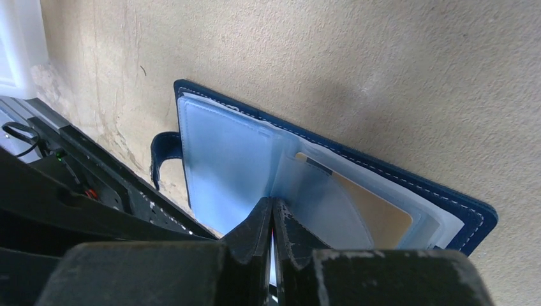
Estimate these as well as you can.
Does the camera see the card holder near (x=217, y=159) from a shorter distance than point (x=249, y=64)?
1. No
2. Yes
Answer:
1.
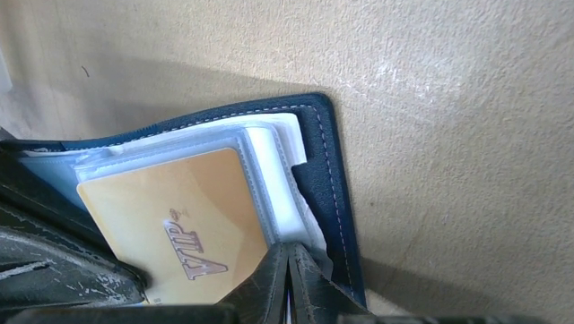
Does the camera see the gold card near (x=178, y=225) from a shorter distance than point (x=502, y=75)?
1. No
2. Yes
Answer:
1.
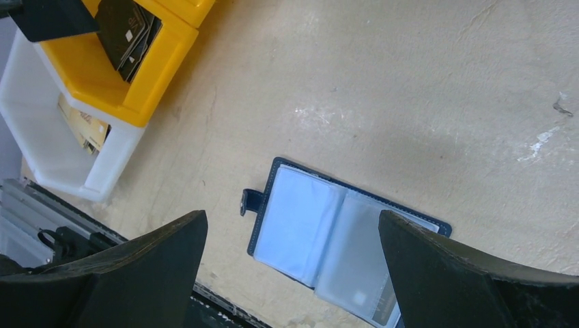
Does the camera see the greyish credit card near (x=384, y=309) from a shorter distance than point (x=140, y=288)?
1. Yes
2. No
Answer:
2.
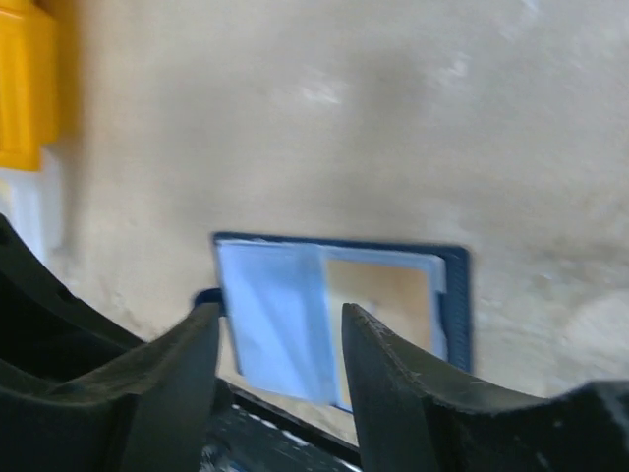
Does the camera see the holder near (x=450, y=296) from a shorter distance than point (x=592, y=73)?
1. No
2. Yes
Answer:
1.
